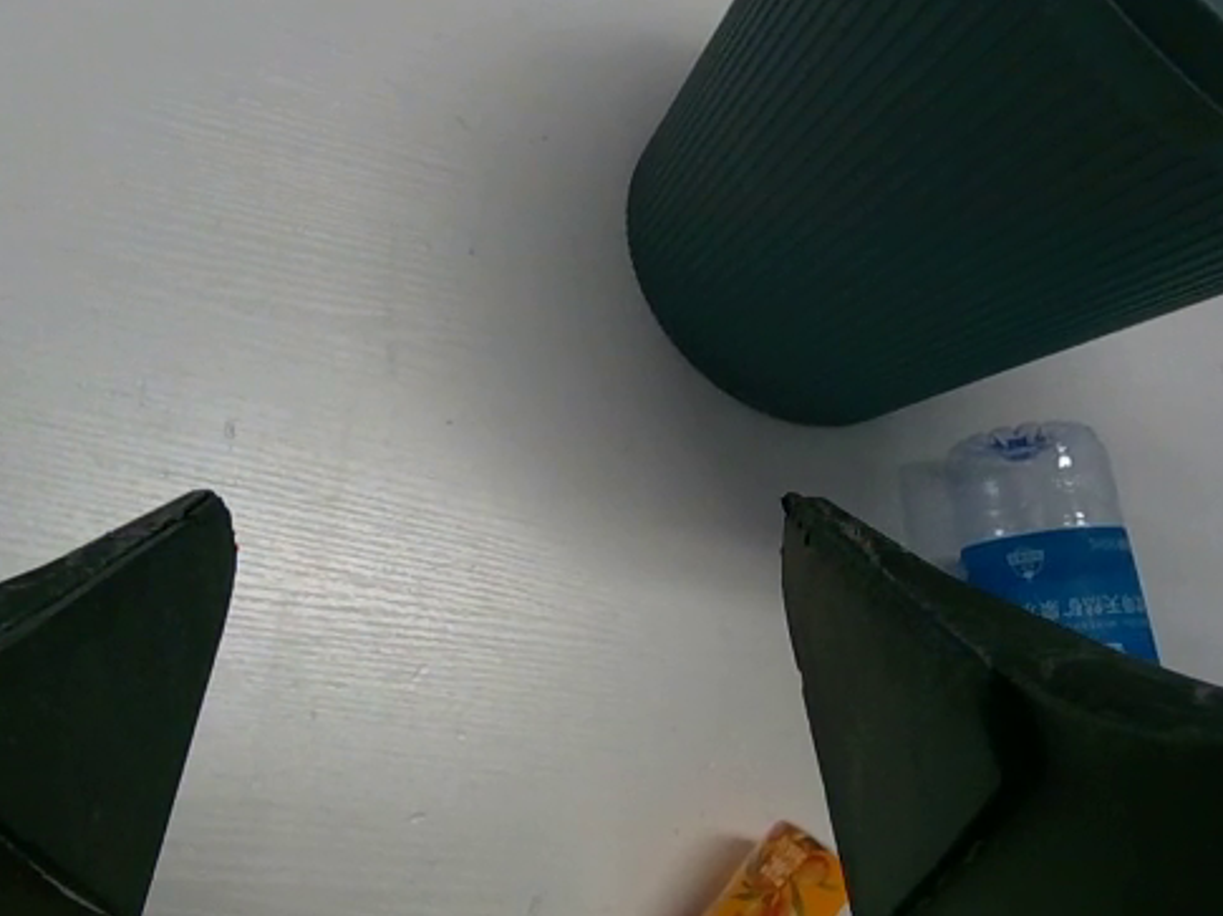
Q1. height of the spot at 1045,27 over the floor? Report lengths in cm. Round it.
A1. 22 centimetres

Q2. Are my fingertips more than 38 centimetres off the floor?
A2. no

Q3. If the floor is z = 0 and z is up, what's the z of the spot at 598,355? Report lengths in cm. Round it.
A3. 0 centimetres

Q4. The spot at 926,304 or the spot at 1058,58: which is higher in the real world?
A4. the spot at 1058,58

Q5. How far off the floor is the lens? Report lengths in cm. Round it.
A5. 34 centimetres

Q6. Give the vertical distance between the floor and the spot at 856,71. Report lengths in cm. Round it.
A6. 16 centimetres

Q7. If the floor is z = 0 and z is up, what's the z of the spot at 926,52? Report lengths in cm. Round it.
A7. 19 centimetres

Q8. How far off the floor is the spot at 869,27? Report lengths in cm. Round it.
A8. 17 centimetres

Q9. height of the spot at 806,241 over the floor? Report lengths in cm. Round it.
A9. 11 centimetres

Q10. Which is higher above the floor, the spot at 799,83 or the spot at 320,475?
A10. the spot at 799,83

